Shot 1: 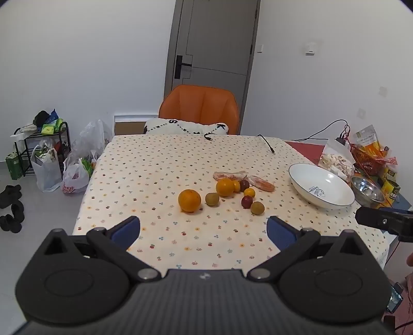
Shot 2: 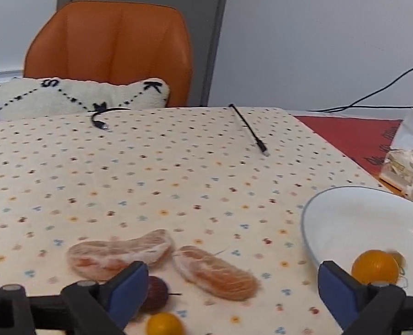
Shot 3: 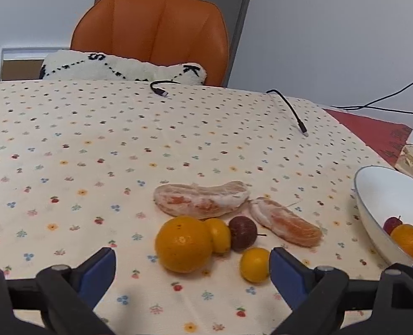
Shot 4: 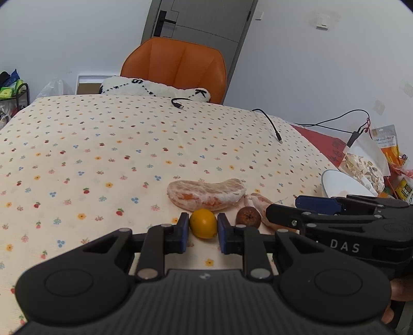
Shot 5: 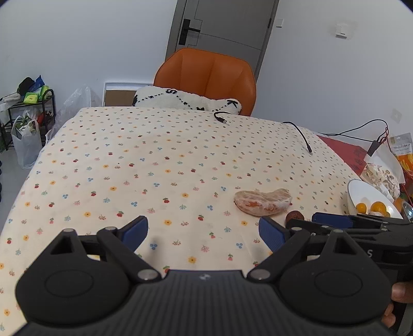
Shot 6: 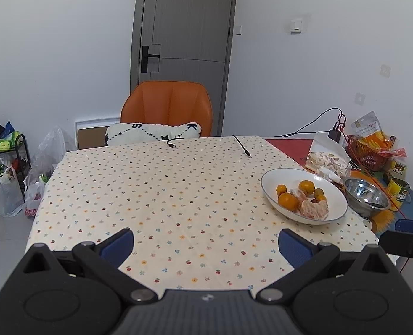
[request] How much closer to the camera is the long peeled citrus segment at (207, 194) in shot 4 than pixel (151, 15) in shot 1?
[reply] 1098 millimetres
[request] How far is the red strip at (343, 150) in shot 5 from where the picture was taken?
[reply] around 564 millimetres
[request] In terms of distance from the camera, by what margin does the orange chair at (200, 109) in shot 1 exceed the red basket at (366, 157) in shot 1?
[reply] around 460 millimetres
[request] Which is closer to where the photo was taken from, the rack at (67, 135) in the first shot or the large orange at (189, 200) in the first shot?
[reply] the large orange
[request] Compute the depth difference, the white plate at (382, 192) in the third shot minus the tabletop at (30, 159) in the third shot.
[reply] around 73 millimetres
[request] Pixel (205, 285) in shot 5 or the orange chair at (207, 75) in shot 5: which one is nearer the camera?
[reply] pixel (205, 285) in shot 5
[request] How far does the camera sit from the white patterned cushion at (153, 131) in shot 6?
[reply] around 1033 millimetres
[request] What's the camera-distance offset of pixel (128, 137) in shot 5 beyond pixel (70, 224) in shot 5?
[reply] around 153 millimetres
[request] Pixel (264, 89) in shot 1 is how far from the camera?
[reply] around 1645 millimetres
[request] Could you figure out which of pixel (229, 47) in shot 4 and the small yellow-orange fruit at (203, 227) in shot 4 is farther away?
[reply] pixel (229, 47) in shot 4
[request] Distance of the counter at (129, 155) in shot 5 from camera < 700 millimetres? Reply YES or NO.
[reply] YES
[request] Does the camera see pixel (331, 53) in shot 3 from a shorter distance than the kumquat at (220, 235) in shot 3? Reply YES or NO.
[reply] NO
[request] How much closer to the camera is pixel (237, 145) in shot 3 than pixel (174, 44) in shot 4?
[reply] 367 millimetres
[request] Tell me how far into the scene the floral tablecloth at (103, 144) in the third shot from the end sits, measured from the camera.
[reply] around 231 millimetres
